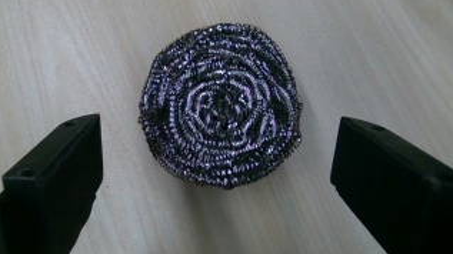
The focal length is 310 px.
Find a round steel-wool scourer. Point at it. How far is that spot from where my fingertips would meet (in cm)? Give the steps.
Where the fingertips would meet: pixel (211, 126), depth ~ 11.2 cm
Round steel-wool scourer: pixel (222, 104), depth ~ 10.1 cm
Ahead = object depth - fingertip depth = 10.1 - 11.2 = -1.1 cm
Right of the fingertips ~ 0.3 cm
Down from the fingertips ~ -0.8 cm
Straight-line distance = sqrt(ahead**2 + right**2 + down**2) = sqrt((-1.1)**2 + 0.3**2 + (-0.8)**2) = 1.4 cm
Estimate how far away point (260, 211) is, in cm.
13.6
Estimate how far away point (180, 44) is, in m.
0.109
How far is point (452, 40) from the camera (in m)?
0.135
